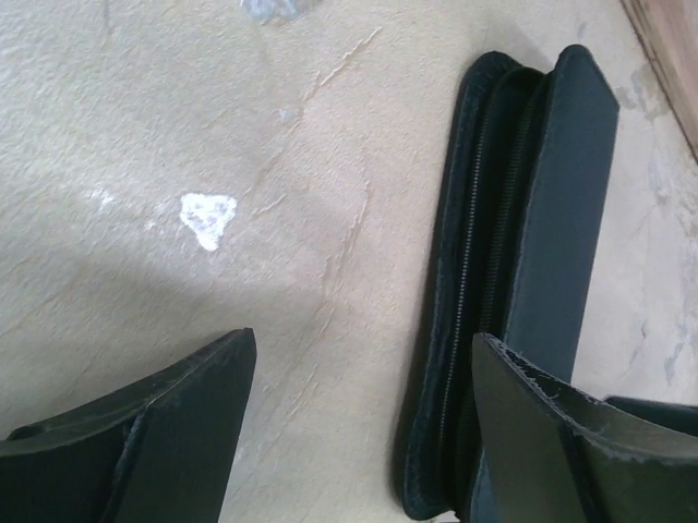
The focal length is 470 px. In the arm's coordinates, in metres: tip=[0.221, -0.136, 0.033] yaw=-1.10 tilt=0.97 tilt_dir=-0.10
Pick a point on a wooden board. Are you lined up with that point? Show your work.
Wooden board: at (695, 32)
Where the gripper would land if lowered vertically: (317, 328)
Error right in the image ≈ 0.304 m
Error up in the image ≈ 0.180 m
Image right, in the arm's axes = (cos(yaw), sin(yaw)) = (cos(-1.10), sin(-1.10)) = (0.454, -0.891)
Image up, in the arm's axes = (-sin(yaw), cos(yaw)) = (0.891, 0.454)
Move = error right × image right + error up × image up = 0.304 × (0.454, -0.891) + 0.180 × (0.891, 0.454) = (0.298, -0.189) m
Goal = tip + move = (0.221, -0.136) + (0.298, -0.189) = (0.519, -0.325) m
Length of the move = √(0.298² + (-0.189)²) = 0.353 m
Lined up (within 0.02 m)? 0.353 ≥ 0.02, so no
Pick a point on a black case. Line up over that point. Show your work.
Black case: at (533, 122)
Where the gripper would land if lowered vertically: (317, 328)
Error right in the image ≈ 0.079 m
Error up in the image ≈ 0.079 m
Image right, in the arm's axes = (cos(yaw), sin(yaw)) = (cos(-1.10), sin(-1.10)) = (0.454, -0.891)
Image up, in the arm's axes = (-sin(yaw), cos(yaw)) = (0.891, 0.454)
Move = error right × image right + error up × image up = 0.079 × (0.454, -0.891) + 0.079 × (0.891, 0.454) = (0.106, -0.035) m
Goal = tip + move = (0.221, -0.136) + (0.106, -0.035) = (0.327, -0.171) m
Length of the move = √(0.106² + (-0.035)²) = 0.112 m
Lined up already (within 0.02 m)? 0.112 ≥ 0.02, so no
